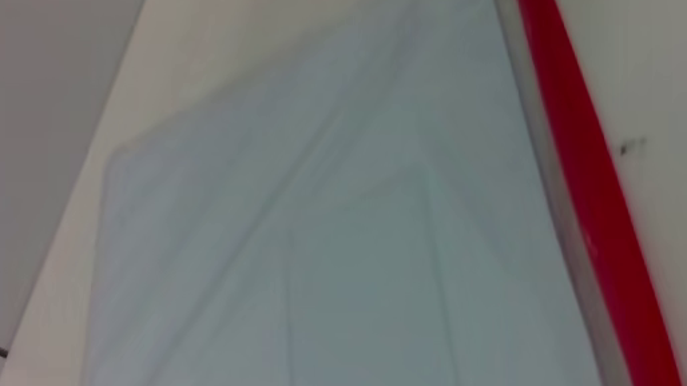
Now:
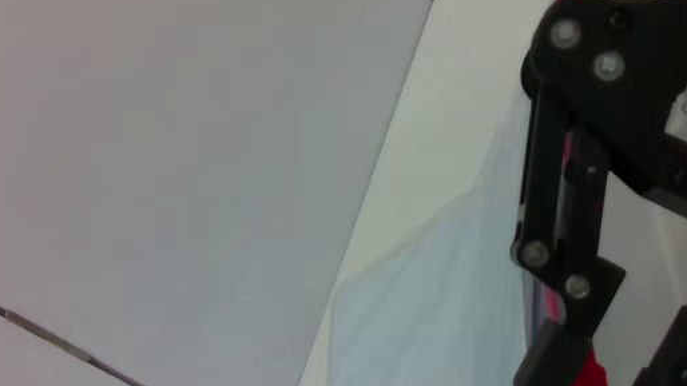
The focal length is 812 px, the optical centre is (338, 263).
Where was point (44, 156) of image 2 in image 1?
out of view
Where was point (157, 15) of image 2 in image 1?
out of view
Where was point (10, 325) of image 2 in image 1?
out of view
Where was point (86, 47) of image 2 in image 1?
out of view
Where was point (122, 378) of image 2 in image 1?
out of view
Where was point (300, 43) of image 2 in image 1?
out of view
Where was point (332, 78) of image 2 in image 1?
out of view
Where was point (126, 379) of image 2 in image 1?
out of view
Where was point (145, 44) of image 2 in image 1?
out of view
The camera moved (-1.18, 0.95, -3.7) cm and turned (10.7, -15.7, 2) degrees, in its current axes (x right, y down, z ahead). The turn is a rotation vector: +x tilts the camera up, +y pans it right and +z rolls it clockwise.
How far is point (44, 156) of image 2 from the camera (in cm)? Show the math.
Same point in image 1: out of view, so can't triangulate
Depth ≈ 38.0 cm
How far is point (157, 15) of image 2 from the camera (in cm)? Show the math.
Same point in image 1: out of view, so can't triangulate
Depth ≈ 42.4 cm
